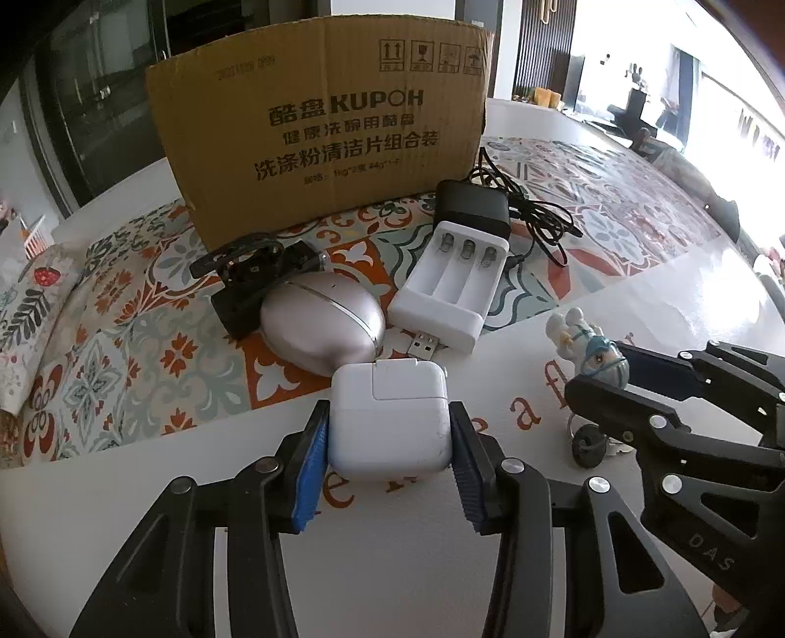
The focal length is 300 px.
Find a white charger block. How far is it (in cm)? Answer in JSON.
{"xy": [390, 417], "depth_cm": 10.2}
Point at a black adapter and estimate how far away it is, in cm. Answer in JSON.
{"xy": [474, 206], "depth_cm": 18.0}
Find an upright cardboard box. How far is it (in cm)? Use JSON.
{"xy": [324, 132], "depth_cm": 15.5}
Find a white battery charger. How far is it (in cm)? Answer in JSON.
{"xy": [454, 284], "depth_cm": 16.0}
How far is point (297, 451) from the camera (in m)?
0.08
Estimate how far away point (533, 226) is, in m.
0.19
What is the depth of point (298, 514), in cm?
6.4
